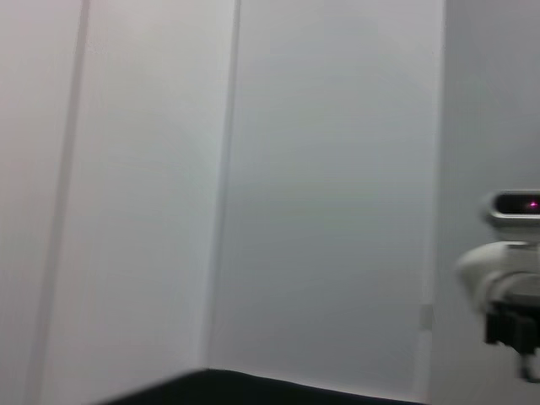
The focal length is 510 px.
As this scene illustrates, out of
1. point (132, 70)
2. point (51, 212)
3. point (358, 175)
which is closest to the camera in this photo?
point (51, 212)

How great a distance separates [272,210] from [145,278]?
0.862 feet

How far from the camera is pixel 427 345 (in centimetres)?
86.6

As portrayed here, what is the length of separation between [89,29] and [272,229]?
450mm

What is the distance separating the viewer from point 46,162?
635 mm

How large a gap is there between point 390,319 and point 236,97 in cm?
49.0

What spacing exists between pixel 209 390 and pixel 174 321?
12.9 centimetres

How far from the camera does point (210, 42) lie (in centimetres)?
94.3

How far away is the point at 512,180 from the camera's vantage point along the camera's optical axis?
0.89m

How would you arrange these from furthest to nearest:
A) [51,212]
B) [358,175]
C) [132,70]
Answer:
[358,175] → [132,70] → [51,212]

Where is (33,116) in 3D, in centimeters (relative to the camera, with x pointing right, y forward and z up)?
(-27.3, 61.4, 10.4)

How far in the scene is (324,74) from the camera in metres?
0.94

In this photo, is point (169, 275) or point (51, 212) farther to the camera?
point (169, 275)

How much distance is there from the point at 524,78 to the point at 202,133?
1.883 ft

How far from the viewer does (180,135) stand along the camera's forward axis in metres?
0.88

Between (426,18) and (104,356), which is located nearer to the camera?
(104,356)

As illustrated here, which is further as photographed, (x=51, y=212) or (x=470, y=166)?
(x=470, y=166)

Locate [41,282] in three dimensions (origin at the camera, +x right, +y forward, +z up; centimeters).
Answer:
(-27.3, 63.6, -9.5)

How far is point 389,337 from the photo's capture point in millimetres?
867

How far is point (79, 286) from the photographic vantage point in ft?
2.27

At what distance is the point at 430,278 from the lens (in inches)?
34.39

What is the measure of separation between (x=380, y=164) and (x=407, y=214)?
9.8cm

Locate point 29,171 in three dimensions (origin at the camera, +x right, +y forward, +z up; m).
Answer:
(-0.278, 0.613, 0.039)
